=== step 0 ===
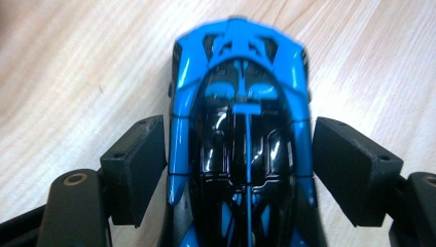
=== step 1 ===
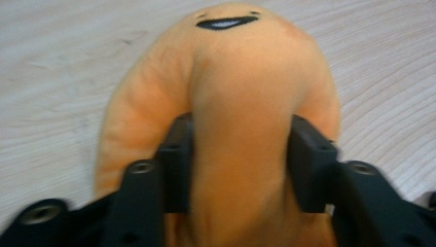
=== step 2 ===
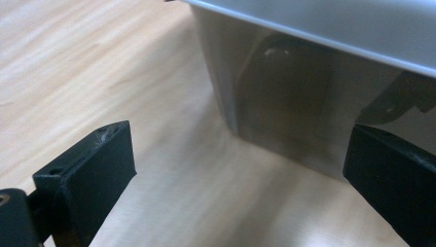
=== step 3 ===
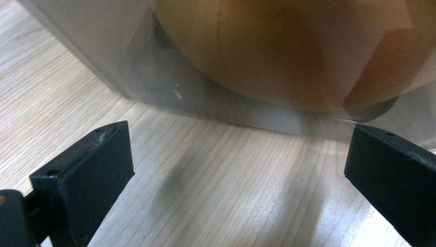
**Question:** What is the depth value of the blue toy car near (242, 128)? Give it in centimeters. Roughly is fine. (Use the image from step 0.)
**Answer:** 8 centimetres

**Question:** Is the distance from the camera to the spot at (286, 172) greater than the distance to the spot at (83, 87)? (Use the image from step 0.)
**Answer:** no

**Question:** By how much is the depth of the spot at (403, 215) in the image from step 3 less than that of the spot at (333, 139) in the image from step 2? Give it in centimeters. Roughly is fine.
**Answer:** 4 centimetres

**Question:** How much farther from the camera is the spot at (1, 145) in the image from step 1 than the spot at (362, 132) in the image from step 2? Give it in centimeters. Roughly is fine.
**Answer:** 10 centimetres

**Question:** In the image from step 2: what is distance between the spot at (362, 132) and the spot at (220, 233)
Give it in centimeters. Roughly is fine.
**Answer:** 10 centimetres

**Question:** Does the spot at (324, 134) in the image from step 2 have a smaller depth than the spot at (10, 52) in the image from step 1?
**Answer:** yes

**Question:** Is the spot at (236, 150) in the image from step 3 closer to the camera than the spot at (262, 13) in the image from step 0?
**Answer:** yes

